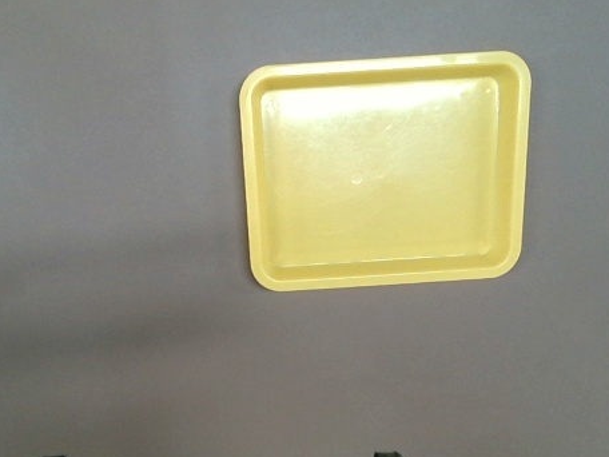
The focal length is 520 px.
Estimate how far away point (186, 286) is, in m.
0.667
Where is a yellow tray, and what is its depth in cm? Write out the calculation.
Position in the image: (251, 179)
Edges: (244, 180), (527, 163)
Span in the image = √((527 − 244)² + (180 − 163)²) = 284 px
Actual span ≈ 33.5 cm
Distance from the camera = focal length × actual span / span in the image = 520 × 33.5 / 284 = 61.3 cm
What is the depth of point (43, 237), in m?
0.650
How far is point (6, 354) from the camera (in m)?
0.689
